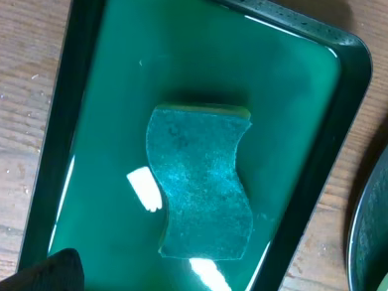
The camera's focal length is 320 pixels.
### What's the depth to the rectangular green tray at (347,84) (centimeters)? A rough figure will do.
~23 centimeters

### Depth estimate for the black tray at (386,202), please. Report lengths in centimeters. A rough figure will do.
~26 centimeters

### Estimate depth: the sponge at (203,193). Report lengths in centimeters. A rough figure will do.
~24 centimeters

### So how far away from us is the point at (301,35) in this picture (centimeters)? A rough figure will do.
~23 centimeters

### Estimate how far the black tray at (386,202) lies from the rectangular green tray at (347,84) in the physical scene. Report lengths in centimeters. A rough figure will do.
~11 centimeters

